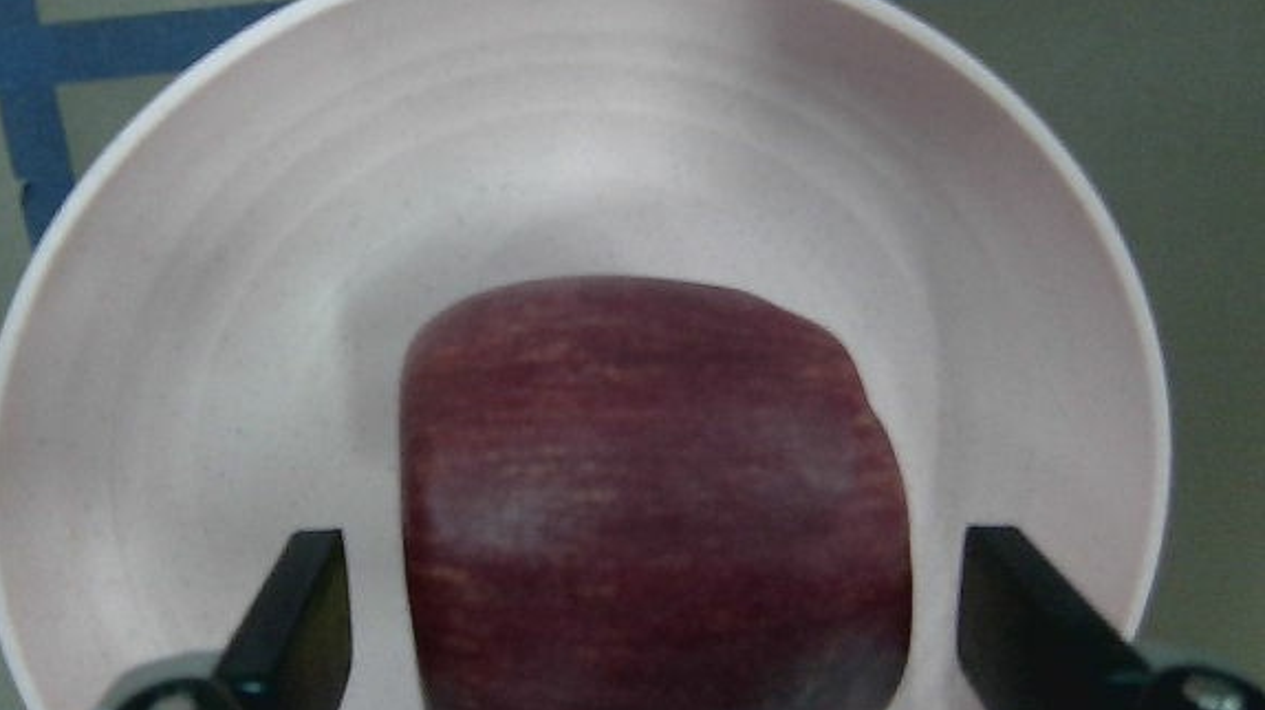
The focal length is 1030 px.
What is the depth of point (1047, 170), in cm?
16.0
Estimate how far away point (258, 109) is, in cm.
15.5
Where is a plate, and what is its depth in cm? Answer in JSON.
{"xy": [483, 113], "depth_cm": 17.0}
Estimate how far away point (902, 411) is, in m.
0.20
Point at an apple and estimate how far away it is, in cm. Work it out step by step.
Position in the image: (660, 565)
Endpoints: (407, 561), (906, 533)
Apparent size = √((906 − 407)² + (561 − 533)²) = 500 px
Physical size ≈ 6.0 cm
Distance from the camera = focal length × physical size ÷ apparent size = 1030 × 6.0 ÷ 500 = 12.4 cm
